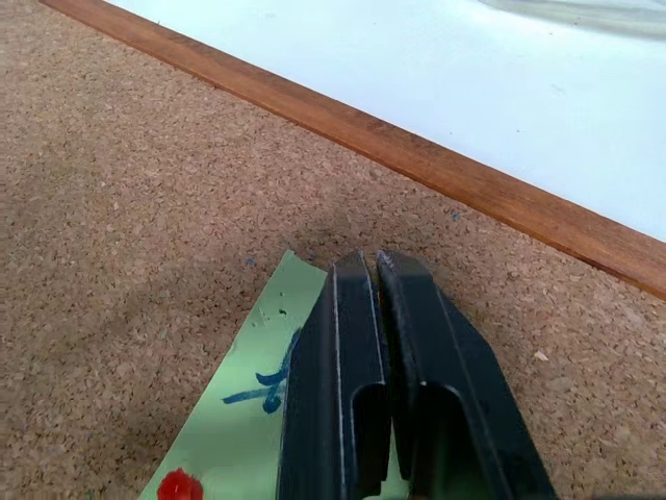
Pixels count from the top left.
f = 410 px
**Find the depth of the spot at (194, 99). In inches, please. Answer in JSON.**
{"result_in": 6.4}

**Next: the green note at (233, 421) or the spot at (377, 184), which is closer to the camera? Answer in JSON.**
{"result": "green note at (233, 421)"}

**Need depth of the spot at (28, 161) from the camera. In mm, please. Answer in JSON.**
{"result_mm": 143}

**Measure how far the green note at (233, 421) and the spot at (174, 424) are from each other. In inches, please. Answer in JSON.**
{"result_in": 0.5}

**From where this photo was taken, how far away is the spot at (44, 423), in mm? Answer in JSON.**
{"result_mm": 92}

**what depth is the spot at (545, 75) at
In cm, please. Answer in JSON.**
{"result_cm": 17.5}

